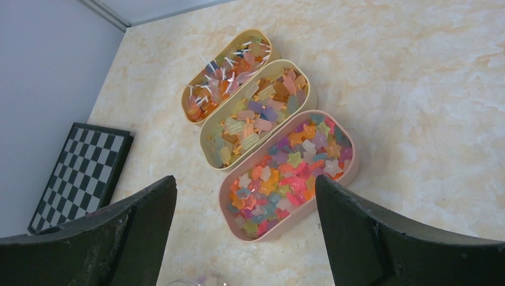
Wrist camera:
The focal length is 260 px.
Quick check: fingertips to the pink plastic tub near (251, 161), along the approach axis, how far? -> Around 13.4 centimeters
